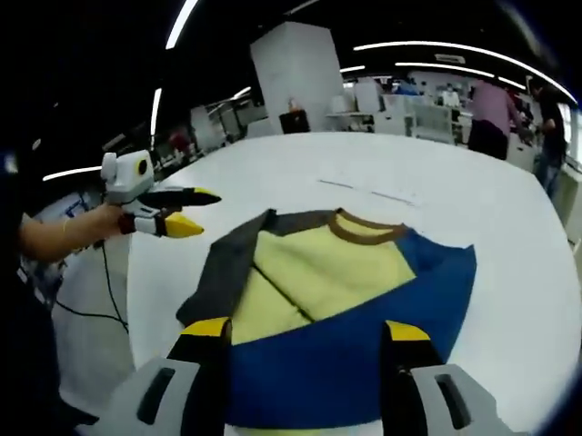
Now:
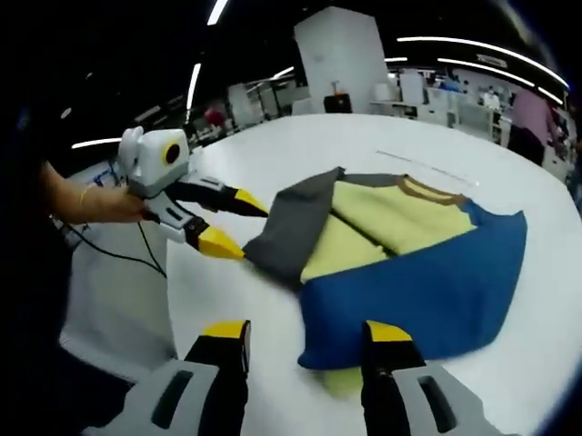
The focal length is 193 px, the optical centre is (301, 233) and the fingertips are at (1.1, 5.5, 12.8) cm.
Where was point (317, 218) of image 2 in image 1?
[240, 276]
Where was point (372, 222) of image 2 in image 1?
[292, 280]
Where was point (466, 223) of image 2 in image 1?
[402, 270]
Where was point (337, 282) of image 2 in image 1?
[252, 352]
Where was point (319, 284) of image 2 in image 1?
[238, 353]
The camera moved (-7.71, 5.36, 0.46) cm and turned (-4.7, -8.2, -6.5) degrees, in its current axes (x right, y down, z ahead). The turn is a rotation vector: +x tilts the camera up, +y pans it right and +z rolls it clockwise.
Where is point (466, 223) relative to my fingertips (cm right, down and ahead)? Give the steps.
Match in image 1: (402, 270)
Lens distortion: too large to triangulate
Depth by eye: about 15.9 cm
Right of the camera: about 18.6 cm
Down from the camera: about -1.1 cm
Offset = (right, down, depth) - fingertips = (18.6, -1.1, 15.9) - (1.1, 5.5, 12.8) = (17.5, -6.6, 3.1) cm
If I closed now, would that point be between the fingertips? no
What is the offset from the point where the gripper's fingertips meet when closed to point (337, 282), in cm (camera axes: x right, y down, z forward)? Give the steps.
Match in image 1: (252, 352)
Lens distortion: too large to triangulate
Depth by eye: about 16.6 cm
Right of the camera = (x - centre x) * depth / focal length = (337 - 301) * 16.6 / 193 = 3.1 cm
Down from the camera = (y - centre y) * depth / focal length = (282 - 233) * 16.6 / 193 = 4.2 cm
Offset = (right, down, depth) - fingertips = (3.1, 4.2, 16.6) - (1.1, 5.5, 12.8) = (2.0, -1.3, 3.8) cm
If I closed now, would that point be between the fingertips? no
